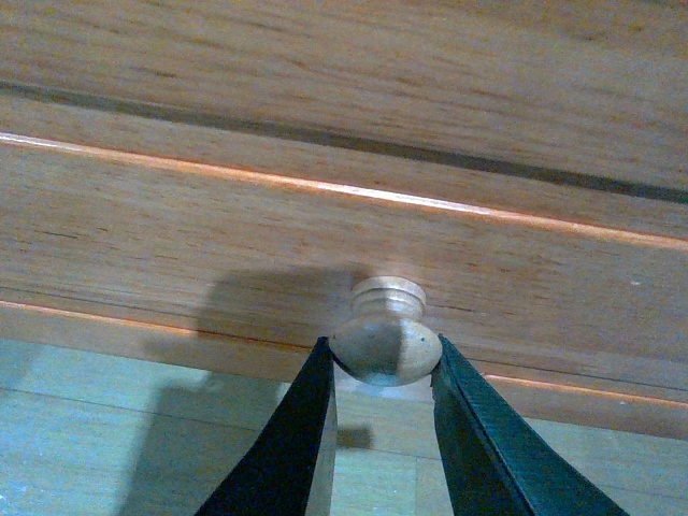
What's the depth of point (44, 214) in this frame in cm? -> Roughly 9.0 cm from the viewpoint.
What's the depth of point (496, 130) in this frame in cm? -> Roughly 6.3 cm from the viewpoint.
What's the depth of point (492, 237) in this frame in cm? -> Roughly 8.1 cm from the viewpoint.
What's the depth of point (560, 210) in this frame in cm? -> Roughly 7.5 cm from the viewpoint.
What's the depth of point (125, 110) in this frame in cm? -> Roughly 6.7 cm from the viewpoint.
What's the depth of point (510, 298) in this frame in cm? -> Roughly 9.9 cm from the viewpoint.
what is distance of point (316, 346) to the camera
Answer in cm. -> Close to 8.7 cm.
